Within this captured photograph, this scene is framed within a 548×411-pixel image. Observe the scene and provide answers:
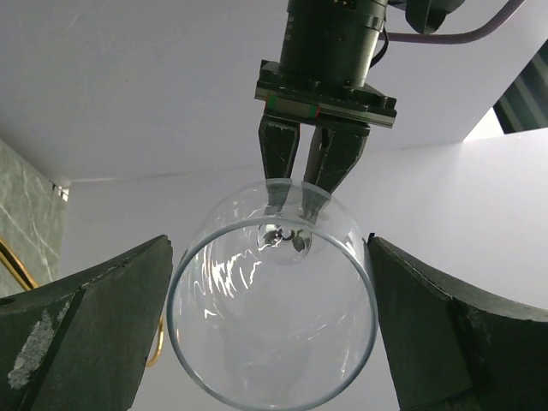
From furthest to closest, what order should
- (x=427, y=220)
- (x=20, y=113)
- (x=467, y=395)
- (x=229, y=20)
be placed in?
(x=427, y=220) → (x=20, y=113) → (x=229, y=20) → (x=467, y=395)

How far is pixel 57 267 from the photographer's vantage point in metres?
0.609

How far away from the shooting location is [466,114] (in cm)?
69.7

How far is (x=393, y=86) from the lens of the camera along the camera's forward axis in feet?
1.936

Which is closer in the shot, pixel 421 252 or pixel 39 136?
pixel 39 136

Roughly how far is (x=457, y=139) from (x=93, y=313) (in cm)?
85.2

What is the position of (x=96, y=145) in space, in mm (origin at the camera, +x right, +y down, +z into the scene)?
(-329, -104, 597)

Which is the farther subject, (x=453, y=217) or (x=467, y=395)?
(x=453, y=217)

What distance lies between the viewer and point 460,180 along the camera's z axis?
2.455ft

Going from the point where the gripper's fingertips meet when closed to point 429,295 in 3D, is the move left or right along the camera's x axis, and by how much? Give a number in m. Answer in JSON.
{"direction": "right", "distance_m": 0.044}

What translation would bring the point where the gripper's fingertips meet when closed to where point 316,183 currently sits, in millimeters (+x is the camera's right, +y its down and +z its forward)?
(27, -30, 52)

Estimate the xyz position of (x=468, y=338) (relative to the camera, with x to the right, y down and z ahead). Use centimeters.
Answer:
(3.8, 2.7, 6.8)

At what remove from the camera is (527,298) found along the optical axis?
64.0cm

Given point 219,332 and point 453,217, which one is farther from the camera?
point 453,217

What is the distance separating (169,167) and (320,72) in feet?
1.861

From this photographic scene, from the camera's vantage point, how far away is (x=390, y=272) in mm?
117

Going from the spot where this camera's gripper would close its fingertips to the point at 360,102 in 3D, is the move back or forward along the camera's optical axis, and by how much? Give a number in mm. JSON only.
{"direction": "forward", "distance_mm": 41}

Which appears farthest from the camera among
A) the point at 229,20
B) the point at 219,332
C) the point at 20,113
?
the point at 20,113

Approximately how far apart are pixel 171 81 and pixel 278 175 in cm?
37.3

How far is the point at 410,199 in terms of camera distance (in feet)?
2.366

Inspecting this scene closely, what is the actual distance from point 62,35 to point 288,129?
0.379 meters

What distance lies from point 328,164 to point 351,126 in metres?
0.025

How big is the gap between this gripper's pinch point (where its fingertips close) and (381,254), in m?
0.049

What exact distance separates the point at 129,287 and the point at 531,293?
2.530 feet

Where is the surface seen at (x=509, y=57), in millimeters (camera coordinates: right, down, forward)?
(390, -249, 569)

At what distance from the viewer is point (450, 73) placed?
0.582 meters

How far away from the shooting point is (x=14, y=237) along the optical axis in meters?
0.504
